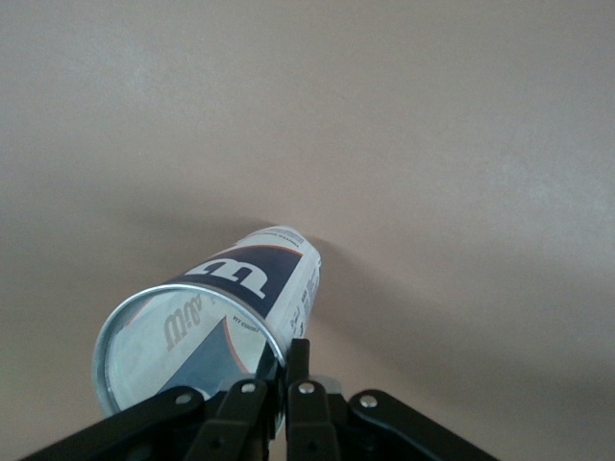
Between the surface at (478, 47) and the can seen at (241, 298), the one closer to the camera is the can seen at (241, 298).
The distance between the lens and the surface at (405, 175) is 14 inches.
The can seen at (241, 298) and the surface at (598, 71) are 15 inches apart.
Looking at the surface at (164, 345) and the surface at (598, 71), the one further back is the surface at (598, 71).
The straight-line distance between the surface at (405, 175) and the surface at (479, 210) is 3 inches.
